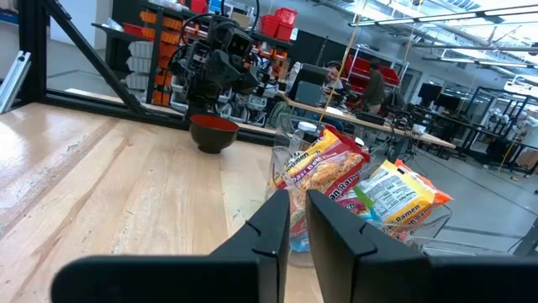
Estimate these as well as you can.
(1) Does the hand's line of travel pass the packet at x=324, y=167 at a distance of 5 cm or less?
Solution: No.
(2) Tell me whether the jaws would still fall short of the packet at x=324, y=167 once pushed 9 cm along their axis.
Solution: Yes.
